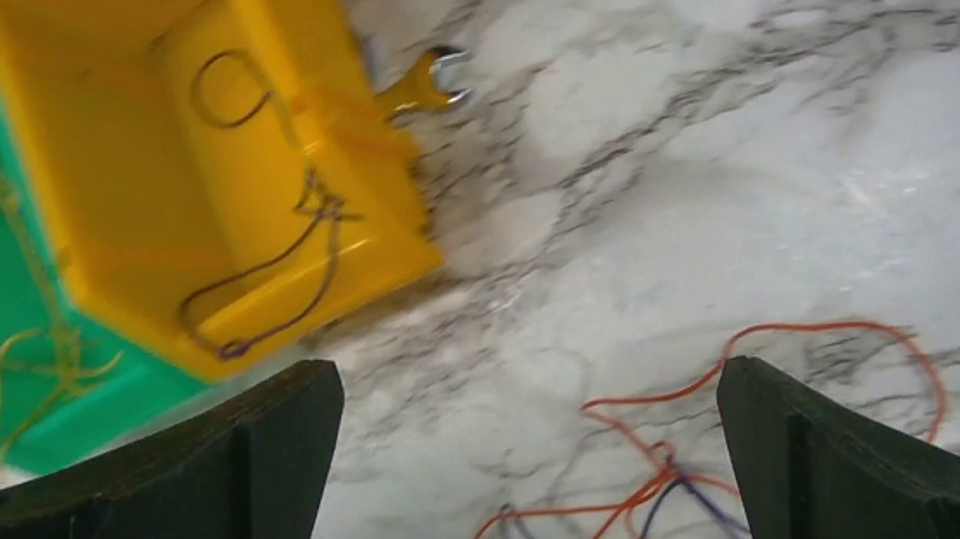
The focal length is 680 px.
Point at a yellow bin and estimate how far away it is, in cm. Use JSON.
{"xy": [216, 162], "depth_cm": 31.8}
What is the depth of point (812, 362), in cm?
25.9
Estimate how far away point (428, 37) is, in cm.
30.4
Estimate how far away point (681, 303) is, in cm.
27.2
